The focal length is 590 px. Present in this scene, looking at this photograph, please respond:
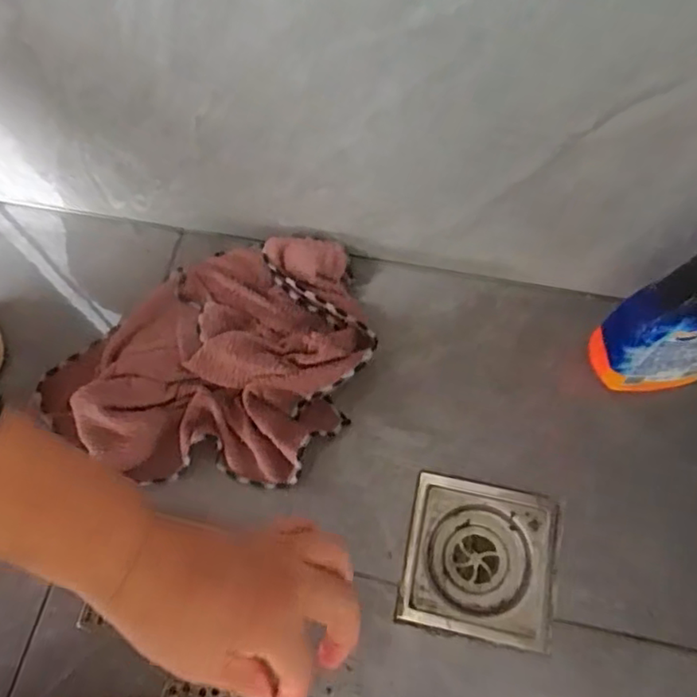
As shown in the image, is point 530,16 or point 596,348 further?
point 596,348

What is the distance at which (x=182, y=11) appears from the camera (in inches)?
12.21

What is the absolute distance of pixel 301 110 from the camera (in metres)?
0.359

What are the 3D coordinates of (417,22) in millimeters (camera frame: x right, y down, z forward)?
(33, -159, 287)

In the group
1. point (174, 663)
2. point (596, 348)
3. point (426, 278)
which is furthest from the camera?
point (426, 278)

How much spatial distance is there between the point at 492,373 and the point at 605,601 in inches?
6.68

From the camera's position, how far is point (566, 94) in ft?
0.998

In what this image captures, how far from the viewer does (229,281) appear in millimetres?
461

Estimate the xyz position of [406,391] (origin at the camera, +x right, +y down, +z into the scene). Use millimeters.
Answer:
(44, 32, 449)

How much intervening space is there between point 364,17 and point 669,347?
0.266 m

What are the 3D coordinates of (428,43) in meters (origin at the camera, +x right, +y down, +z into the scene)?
(0.040, -0.154, 0.297)

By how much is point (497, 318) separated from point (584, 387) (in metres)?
0.083

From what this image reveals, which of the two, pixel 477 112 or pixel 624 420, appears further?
pixel 624 420

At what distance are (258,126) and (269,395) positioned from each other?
18.6 cm

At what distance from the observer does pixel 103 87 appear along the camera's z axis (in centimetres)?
37.5

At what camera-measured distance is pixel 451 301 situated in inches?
18.57

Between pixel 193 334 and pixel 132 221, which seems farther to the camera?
pixel 132 221

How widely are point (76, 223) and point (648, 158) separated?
1.502ft

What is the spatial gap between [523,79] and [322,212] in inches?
7.27

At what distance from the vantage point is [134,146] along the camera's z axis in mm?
420

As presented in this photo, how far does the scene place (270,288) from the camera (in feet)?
1.509

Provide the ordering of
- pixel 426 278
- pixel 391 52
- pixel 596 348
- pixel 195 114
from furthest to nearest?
1. pixel 426 278
2. pixel 596 348
3. pixel 195 114
4. pixel 391 52

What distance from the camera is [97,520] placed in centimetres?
25.0
